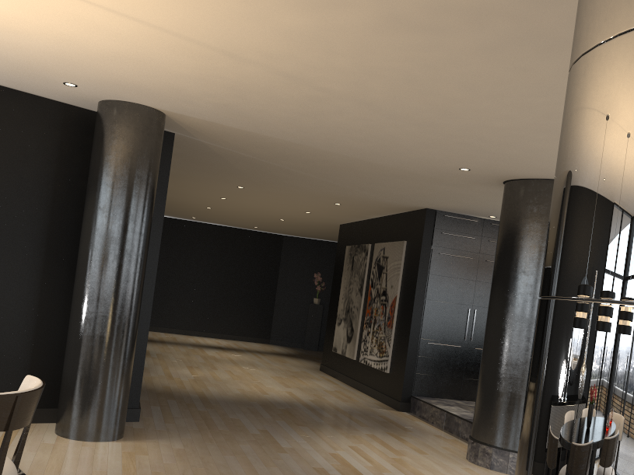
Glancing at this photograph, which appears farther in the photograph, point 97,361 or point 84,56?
point 97,361

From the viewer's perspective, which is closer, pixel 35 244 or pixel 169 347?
pixel 35 244

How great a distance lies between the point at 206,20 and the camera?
364cm

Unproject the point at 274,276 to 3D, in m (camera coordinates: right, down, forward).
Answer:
(-1.04, 0.97, 16.97)

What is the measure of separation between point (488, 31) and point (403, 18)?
40 centimetres

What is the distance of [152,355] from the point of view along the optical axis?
1150cm

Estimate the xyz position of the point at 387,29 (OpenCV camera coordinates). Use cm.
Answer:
(34, -101, 344)

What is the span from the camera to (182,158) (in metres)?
7.94

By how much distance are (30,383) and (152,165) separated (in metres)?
2.64

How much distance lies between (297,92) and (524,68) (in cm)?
157

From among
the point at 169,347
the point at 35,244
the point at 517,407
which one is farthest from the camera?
the point at 169,347

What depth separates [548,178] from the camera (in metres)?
6.34

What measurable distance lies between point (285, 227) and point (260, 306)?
281cm

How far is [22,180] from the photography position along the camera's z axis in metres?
5.71

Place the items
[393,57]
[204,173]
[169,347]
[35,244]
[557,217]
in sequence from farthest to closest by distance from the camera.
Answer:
[169,347] → [204,173] → [35,244] → [393,57] → [557,217]

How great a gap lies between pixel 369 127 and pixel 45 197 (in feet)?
9.07

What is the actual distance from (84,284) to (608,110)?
4.72 m

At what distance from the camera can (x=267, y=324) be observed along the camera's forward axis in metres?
16.9

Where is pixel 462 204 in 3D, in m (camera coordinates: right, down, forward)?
(1.78, -0.40, 8.49)

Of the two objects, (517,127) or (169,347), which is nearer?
(517,127)

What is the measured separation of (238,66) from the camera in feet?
14.2

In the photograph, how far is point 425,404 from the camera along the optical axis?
859 centimetres

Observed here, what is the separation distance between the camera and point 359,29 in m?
3.48
